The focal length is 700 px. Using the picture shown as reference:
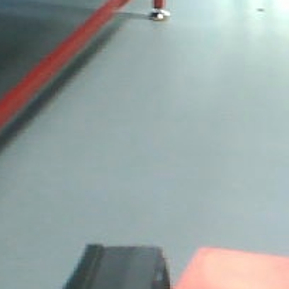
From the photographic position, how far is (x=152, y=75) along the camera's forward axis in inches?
91.69

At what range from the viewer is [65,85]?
230.2 cm

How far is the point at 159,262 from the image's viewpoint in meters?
0.106

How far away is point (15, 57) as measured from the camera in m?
2.489

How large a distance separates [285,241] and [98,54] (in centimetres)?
114.2

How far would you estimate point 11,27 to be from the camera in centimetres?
269.6

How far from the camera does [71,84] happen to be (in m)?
2.309

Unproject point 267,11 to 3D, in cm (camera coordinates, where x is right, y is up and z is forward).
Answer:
(48.3, 53.1, 274.6)

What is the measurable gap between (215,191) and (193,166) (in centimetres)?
12.8

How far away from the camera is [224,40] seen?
2547mm

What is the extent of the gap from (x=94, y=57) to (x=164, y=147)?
2.092 ft

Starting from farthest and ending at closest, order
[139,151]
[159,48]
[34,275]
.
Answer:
[159,48] → [139,151] → [34,275]

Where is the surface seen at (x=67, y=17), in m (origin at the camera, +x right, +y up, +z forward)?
(-0.293, 0.490, 2.766)

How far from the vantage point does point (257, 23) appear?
2.657m

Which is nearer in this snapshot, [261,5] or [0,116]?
[0,116]

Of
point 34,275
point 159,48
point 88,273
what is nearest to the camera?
point 88,273

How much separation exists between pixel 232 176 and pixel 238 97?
0.421 m

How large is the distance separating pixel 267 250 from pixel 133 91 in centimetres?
83.7

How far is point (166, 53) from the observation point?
2478 millimetres

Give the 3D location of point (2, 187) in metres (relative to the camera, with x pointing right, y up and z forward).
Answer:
(-0.349, -0.105, 1.864)

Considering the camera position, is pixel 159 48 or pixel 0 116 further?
pixel 159 48

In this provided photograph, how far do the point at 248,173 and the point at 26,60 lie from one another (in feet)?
3.228

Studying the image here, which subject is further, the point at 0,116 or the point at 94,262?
the point at 0,116
